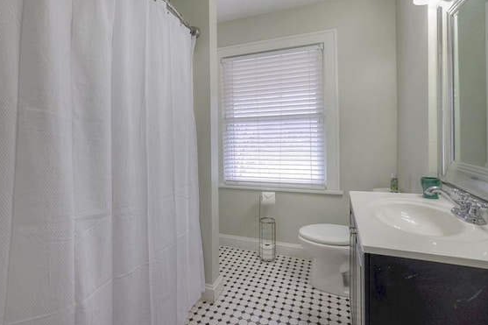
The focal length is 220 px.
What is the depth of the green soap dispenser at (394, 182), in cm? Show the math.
Endpoints: (394, 173), (394, 192)
True size ≈ 15.4 cm
Size in the image = 192 − 173 = 19 px
Distance = focal length × true size / size in the image = 220 × 15.4 / 19 = 178.3 cm
